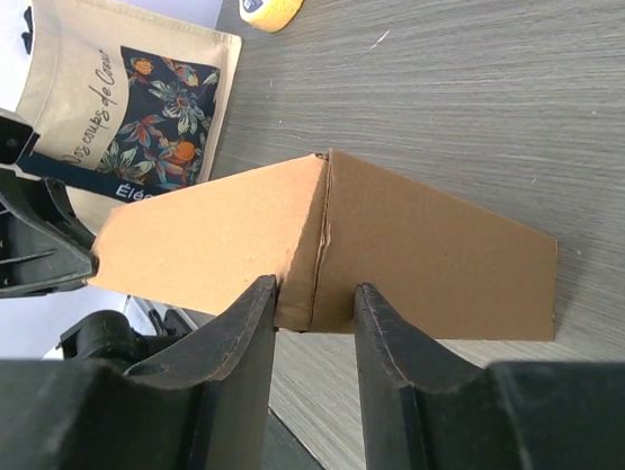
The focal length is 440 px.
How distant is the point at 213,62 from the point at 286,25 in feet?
0.446

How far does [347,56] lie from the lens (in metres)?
0.439

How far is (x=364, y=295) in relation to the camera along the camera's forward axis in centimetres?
12.4

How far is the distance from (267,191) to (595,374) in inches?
5.59

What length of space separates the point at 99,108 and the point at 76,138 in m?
0.044

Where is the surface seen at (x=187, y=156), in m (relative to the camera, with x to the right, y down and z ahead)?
(-0.170, -0.107, 0.604)

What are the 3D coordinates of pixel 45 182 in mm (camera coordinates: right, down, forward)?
(-234, -47, 390)

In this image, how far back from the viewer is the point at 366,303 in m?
0.117

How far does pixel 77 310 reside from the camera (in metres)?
0.801

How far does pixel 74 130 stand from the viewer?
50.6 cm

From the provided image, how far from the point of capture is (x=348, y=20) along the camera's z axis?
0.449 m

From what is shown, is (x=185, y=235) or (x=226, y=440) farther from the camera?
(x=185, y=235)

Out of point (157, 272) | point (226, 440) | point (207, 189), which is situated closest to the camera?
point (226, 440)

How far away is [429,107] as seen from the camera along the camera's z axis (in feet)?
1.134

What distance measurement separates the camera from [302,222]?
0.468 feet

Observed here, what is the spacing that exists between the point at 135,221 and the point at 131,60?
36.3cm

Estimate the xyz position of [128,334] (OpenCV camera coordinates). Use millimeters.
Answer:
(-215, 116, 520)

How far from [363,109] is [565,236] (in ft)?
0.721

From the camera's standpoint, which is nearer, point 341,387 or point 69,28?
point 341,387

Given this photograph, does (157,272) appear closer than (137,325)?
Yes

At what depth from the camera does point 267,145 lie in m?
0.535

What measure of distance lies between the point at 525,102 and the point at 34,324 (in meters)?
0.818

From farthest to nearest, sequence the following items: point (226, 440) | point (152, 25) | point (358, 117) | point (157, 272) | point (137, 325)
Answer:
point (137, 325) → point (152, 25) → point (358, 117) → point (157, 272) → point (226, 440)
